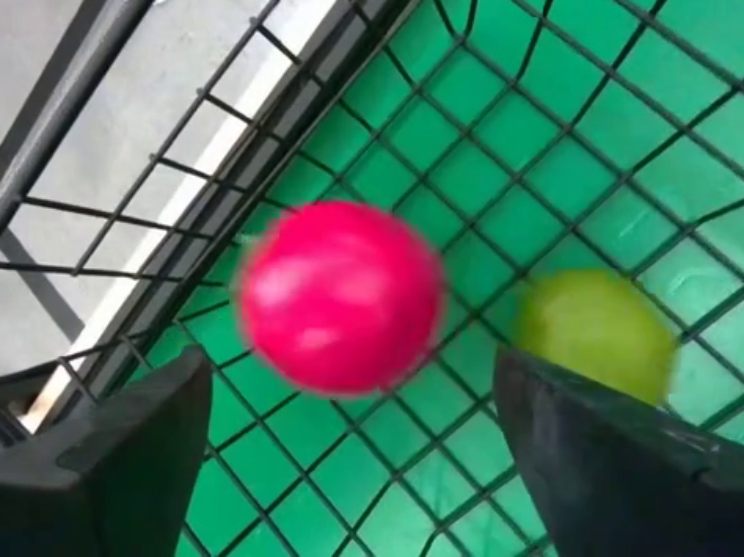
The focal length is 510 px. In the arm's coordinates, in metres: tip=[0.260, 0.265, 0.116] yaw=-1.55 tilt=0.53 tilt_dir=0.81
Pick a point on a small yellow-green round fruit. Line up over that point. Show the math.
Small yellow-green round fruit: pixel (592, 328)
Where the gripper would land: (401, 347)
Error right in the picture: about 0.053 m
Error up in the picture: about 0.005 m
Picture right, in the arm's axes = (cos(yaw), sin(yaw)) = (cos(-1.55), sin(-1.55)) = (0.021, -1.000)
Picture up, in the arm's axes = (-sin(yaw), cos(yaw)) = (1.000, 0.021)
Move = error right * picture right + error up * picture up = 0.053 * (0.021, -1.000) + 0.005 * (1.000, 0.021) = (0.006, -0.053) m
New position = tip + move = (0.260, 0.265) + (0.006, -0.053) = (0.266, 0.212) m
Distance to move = sqrt(0.006^2 + (-0.053)^2) = 0.053 m
Lined up already (within 0.02 m)? 0.053 >= 0.02, so no
